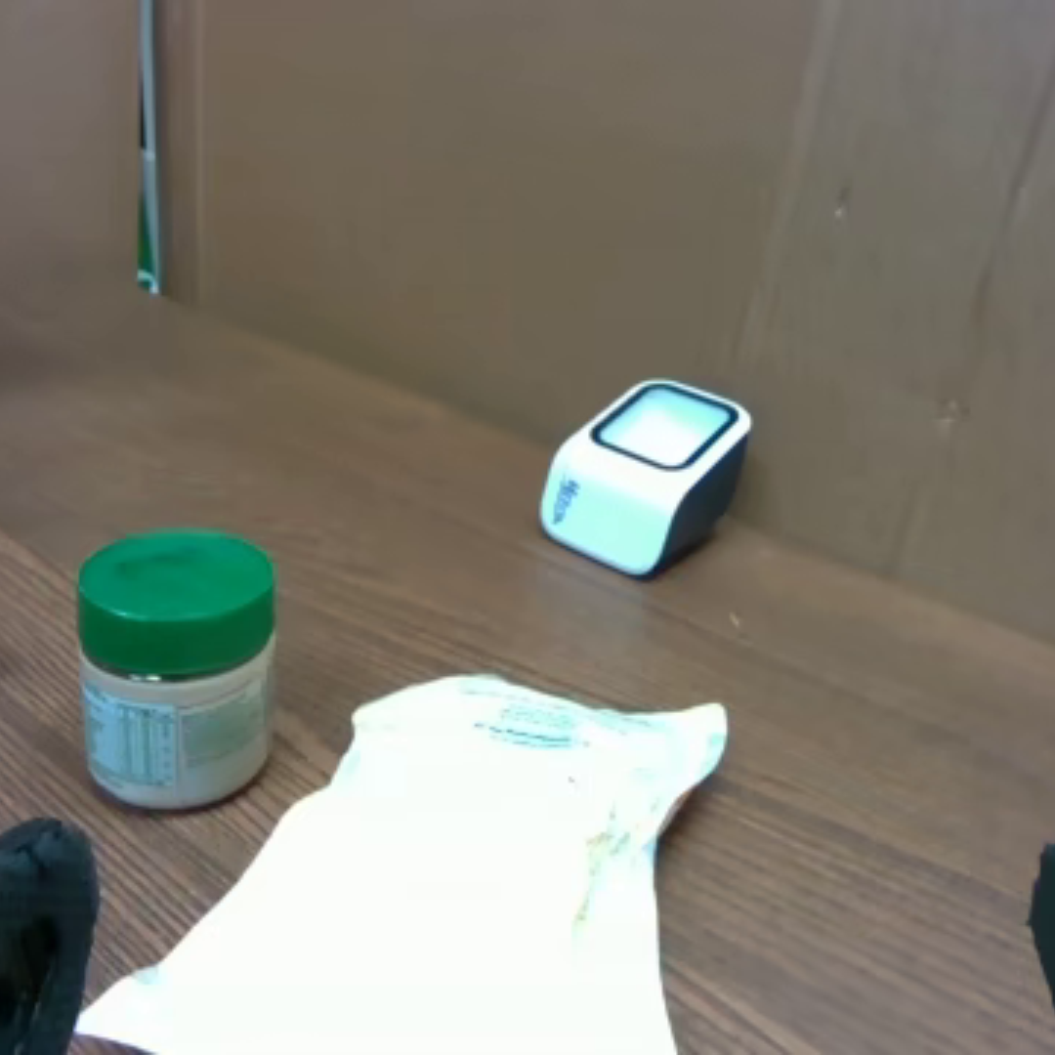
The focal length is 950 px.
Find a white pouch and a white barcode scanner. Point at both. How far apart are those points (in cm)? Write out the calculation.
White pouch: pixel (435, 924), depth ≈ 28.9 cm
White barcode scanner: pixel (643, 470), depth ≈ 57.0 cm
Difference across the image ≈ 17.4 cm
Depth difference = 57.0 − 28.9 = 28.1 cm
Straight-line distance = √(difference across the image² + depth difference²) = √(17.4² + 28.1²) = 33.1 cm
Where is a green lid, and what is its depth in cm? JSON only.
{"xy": [174, 584], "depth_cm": 32.8}
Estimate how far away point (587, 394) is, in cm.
74.3
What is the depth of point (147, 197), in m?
1.058
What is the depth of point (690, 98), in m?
0.635
